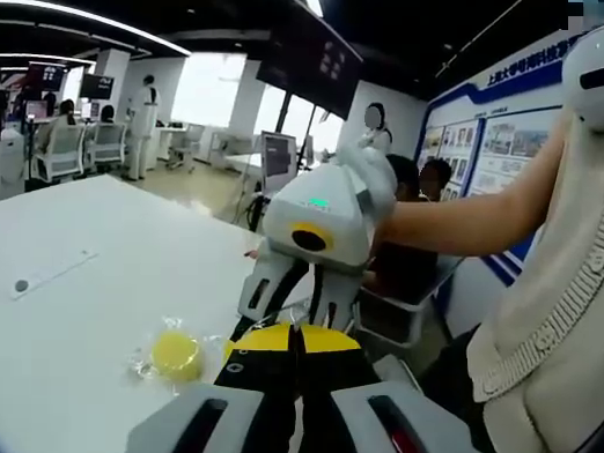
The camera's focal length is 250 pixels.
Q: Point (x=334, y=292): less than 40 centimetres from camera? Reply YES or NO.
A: YES
